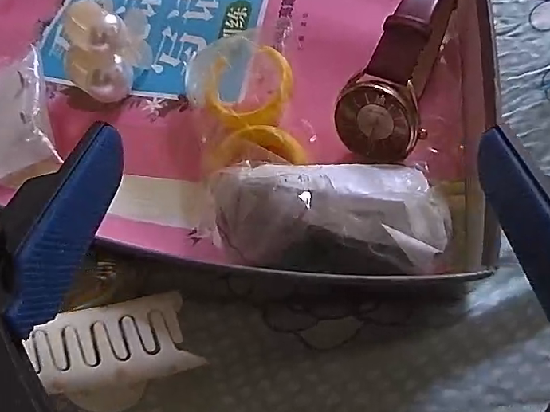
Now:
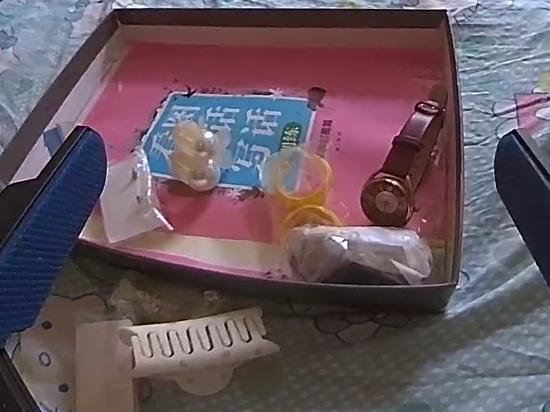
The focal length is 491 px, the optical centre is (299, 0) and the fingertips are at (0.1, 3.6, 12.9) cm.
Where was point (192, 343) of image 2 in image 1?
[69, 353]
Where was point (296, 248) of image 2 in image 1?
[227, 204]
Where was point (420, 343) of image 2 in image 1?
[427, 351]
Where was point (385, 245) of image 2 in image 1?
[374, 199]
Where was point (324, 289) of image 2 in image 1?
[272, 276]
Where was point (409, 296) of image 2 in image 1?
[410, 288]
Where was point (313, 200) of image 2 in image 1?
[262, 117]
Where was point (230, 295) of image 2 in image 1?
[135, 268]
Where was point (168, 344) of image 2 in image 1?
[36, 353]
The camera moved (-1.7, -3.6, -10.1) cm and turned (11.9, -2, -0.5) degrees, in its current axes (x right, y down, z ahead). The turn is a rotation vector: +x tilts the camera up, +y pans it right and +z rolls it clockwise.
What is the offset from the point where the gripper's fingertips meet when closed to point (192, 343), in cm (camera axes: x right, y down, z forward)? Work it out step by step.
Match in image 1: (69, 353)
Lens distortion: large, but it mostly cancels out here
Corrected for the turn = (69, 353) rotated by (-11.9, 2, 0.5) degrees = (42, 526)
Shift in y = 526 - 343 = 183 px
Pixels from centre = 526 - 0 = 526 px
Depth = (focal length * move down - pixels from centre * move ahead) / shift = (491 * (-3.6) - 526 * (-10.1)) / 183 = (-1767.6 - (-5312.6)) / 183 = 3545 / 183 = 19.4 cm
Right of the camera ~ -5.3 cm
Down from the camera ~ 17.0 cm
From the fingertips = (right, down, depth) - fingertips = (-5.3, 17.0, 19.4) - (0.1, 3.6, 12.9) = (-5.4, 13.4, 6.5) cm
Between the fingers? no
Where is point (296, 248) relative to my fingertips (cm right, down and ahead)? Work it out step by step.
Match in image 1: (227, 204)
Lens distortion: too large to triangulate
Estimated depth ~ 22.9 cm
Right of the camera ~ -0.1 cm
Down from the camera ~ 12.8 cm
From the fingertips = (right, down, depth) - fingertips = (-0.1, 12.8, 22.9) - (0.1, 3.6, 12.9) = (-0.2, 9.2, 10.0) cm
Between the fingers? no
